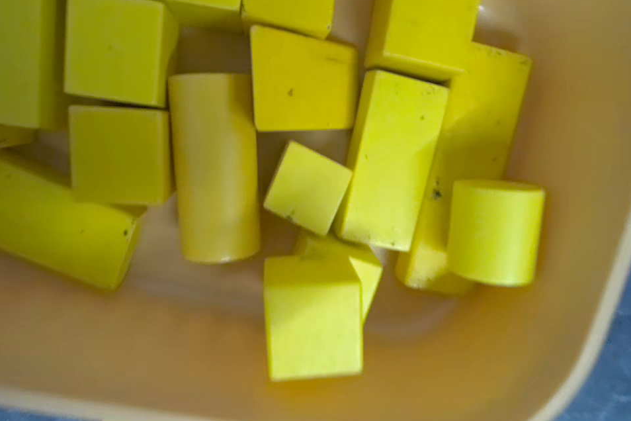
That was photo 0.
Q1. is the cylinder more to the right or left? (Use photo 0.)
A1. left

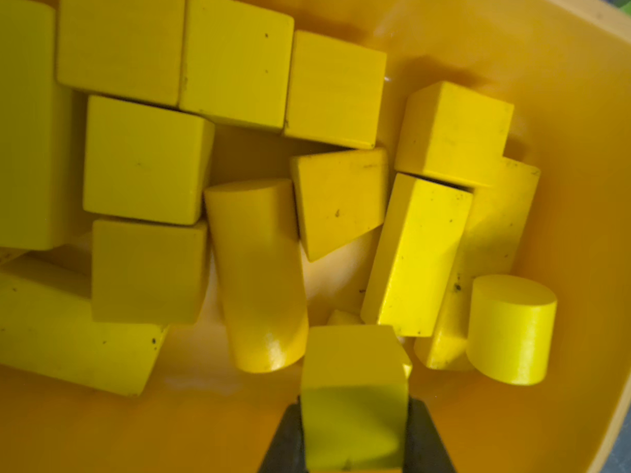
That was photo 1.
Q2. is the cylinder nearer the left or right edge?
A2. right

